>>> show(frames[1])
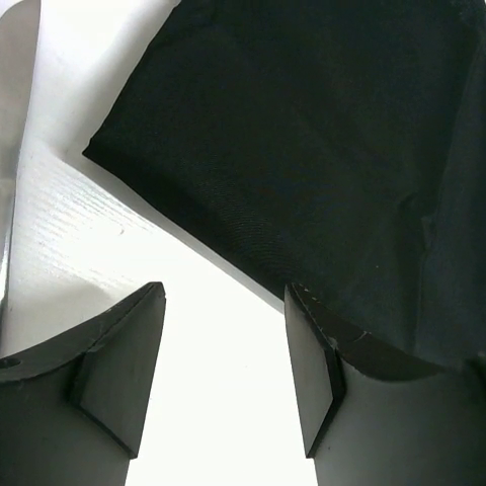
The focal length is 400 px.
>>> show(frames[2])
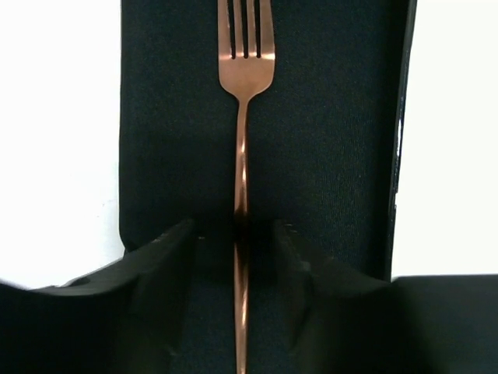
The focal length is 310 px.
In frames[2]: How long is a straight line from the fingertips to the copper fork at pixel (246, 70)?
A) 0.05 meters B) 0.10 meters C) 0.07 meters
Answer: C
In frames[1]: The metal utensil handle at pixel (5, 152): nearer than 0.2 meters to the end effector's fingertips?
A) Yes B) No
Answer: A
